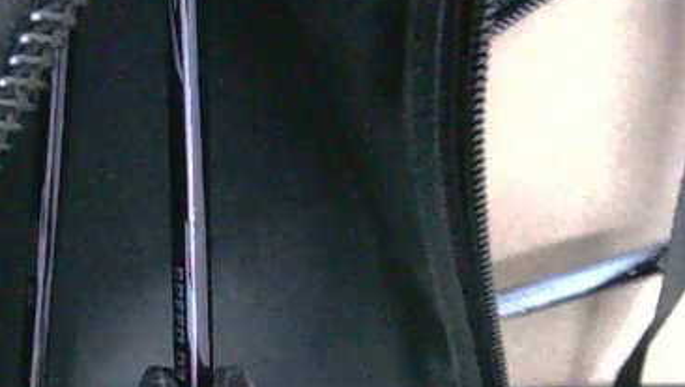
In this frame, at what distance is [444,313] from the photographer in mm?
192

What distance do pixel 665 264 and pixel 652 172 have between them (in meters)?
0.020

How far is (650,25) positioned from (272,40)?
82 millimetres

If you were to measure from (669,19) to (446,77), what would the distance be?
0.049m

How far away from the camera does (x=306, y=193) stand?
20.1 cm

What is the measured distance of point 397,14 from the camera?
0.189 m

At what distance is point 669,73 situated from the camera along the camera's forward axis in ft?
0.625

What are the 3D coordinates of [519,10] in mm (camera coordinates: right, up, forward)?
(38, 40, 197)

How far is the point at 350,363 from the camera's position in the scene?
200 millimetres

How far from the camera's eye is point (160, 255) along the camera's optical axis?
198mm

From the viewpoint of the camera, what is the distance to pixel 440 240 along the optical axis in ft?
0.617

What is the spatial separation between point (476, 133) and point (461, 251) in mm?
26

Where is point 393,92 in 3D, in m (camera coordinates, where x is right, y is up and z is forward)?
(0.011, 0.022, 0.191)

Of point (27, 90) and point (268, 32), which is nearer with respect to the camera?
point (27, 90)

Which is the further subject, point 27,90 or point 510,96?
point 510,96

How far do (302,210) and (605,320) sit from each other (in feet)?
0.241

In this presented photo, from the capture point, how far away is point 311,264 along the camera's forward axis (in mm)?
201

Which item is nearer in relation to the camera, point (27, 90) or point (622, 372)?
point (27, 90)

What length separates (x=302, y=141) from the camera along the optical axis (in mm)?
201

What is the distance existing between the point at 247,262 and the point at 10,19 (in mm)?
129

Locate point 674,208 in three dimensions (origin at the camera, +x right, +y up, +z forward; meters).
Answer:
(0.070, -0.004, 0.189)
